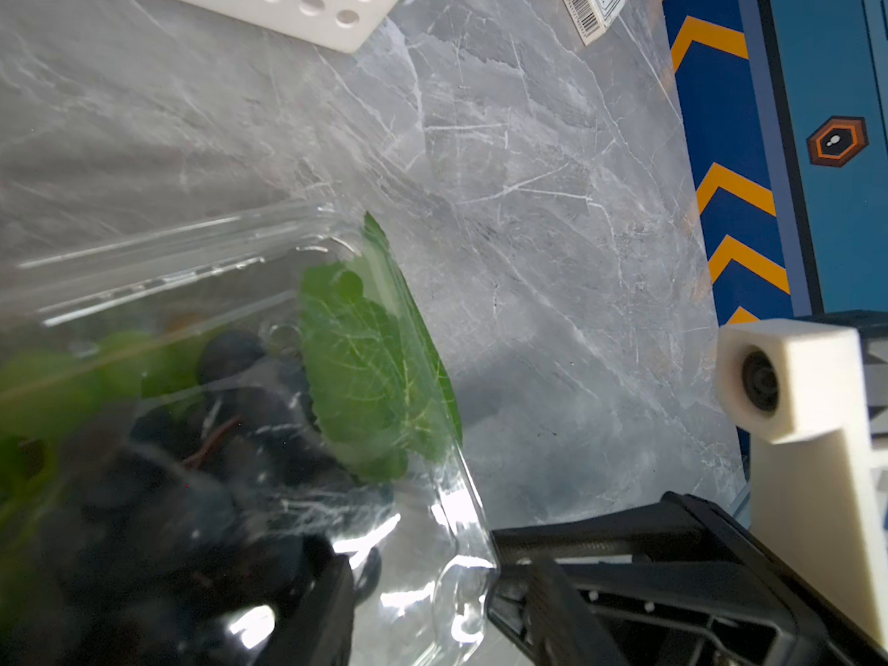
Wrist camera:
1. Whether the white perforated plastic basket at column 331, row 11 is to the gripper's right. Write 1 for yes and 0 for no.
0
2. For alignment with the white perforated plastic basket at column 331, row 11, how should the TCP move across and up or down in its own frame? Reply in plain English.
The in-plane displacement from the gripper axis to the white perforated plastic basket at column 331, row 11 amounts to 43 mm to the left and 122 mm up.
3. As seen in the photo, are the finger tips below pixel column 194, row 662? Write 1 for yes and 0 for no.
0.
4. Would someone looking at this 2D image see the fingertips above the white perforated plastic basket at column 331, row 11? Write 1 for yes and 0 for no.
0.
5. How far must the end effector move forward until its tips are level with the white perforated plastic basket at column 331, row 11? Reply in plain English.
The approach-axis offset between the TCP and the white perforated plastic basket at column 331, row 11 is 133 mm.
